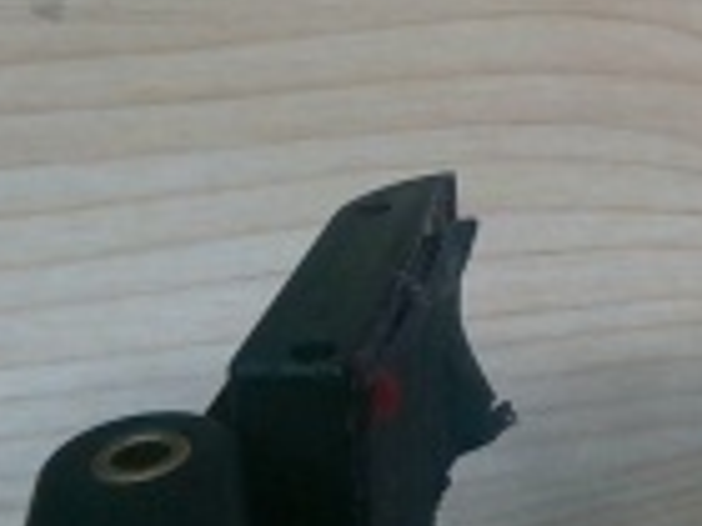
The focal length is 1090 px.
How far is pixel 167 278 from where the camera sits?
0.548ft

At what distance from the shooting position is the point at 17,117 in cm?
18.5

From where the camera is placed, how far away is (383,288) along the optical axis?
82mm

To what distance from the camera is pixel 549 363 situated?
0.508 feet

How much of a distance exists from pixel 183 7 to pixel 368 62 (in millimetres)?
34

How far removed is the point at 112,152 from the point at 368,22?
0.157 ft

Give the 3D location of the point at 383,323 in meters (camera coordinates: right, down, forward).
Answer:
(0.003, 0.004, 0.079)

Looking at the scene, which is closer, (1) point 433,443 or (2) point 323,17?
(1) point 433,443

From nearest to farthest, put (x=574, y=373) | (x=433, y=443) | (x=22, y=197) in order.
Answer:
(x=433, y=443), (x=574, y=373), (x=22, y=197)

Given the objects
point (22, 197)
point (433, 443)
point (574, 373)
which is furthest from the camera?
point (22, 197)

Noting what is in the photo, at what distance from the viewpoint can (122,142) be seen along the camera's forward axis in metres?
0.18

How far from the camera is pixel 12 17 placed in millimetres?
197

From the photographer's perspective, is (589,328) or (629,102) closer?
(589,328)

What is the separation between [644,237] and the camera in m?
0.17

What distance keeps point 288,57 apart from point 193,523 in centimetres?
13.3

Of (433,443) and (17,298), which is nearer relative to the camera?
(433,443)

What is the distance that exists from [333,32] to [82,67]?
40 millimetres

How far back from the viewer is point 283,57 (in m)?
0.19

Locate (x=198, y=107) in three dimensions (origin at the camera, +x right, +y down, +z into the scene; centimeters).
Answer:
(-2.3, -2.5, 18.5)

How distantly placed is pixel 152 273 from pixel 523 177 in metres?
0.06

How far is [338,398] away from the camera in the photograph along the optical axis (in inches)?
2.83

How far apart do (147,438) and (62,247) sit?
0.333 feet

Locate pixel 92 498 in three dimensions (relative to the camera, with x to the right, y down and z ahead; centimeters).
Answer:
(-1.4, 1.4, 6.9)
